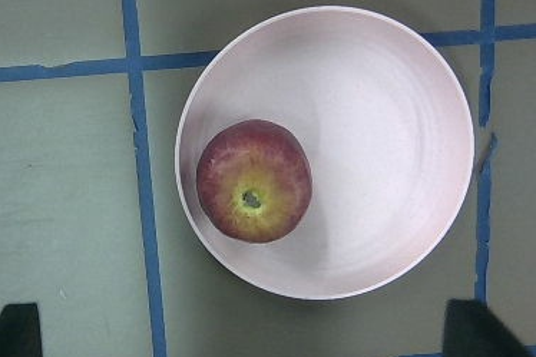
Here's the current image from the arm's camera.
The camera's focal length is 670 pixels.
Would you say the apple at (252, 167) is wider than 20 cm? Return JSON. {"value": false}
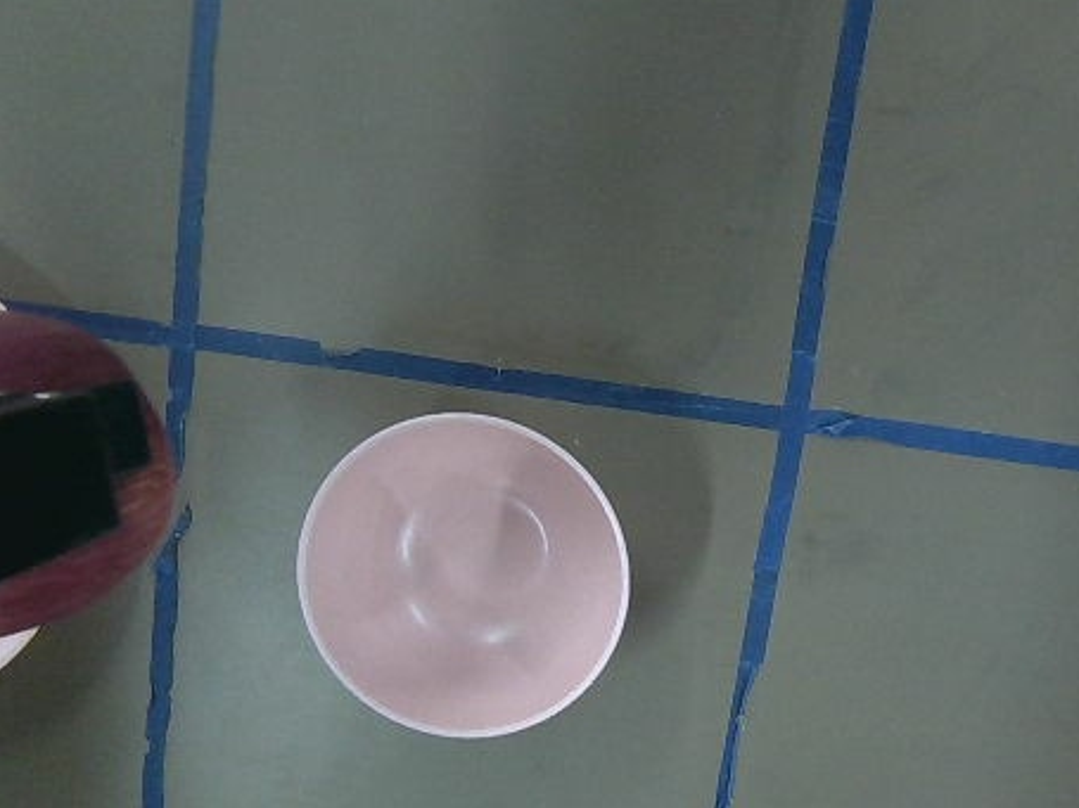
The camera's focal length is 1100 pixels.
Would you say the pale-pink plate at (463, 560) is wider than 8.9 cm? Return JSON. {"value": true}
